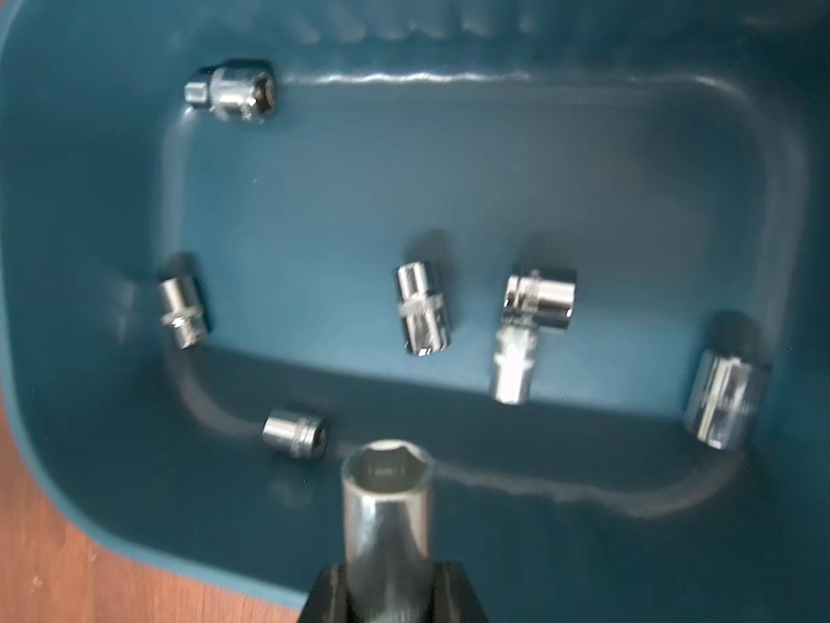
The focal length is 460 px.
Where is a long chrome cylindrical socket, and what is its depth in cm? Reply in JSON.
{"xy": [390, 469], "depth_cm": 8.0}
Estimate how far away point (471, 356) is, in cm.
16.7
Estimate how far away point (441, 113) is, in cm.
15.5
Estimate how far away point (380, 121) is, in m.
0.160
